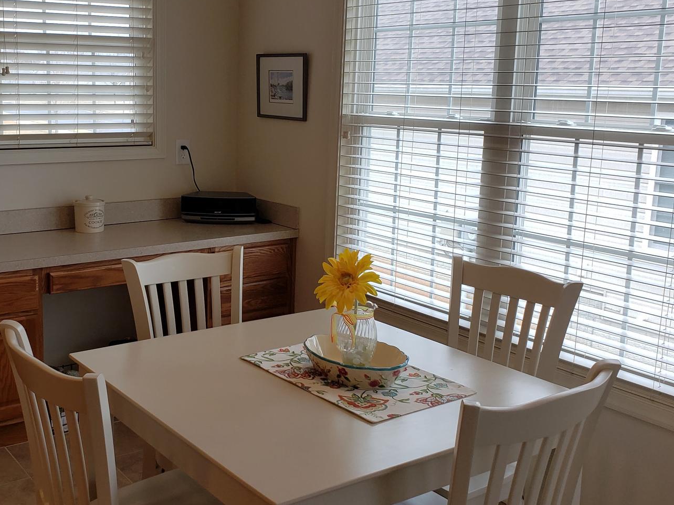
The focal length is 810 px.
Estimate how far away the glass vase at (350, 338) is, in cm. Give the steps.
Edge pixels: (358, 304), (357, 366)
Real span ≈ 15.4 cm
Span in pixels = √((358 − 357)² + (366 − 304)²) = 62 px
Depth = focal length × real span / span in pixels = 810 × 15.4 / 62 = 201.2 cm
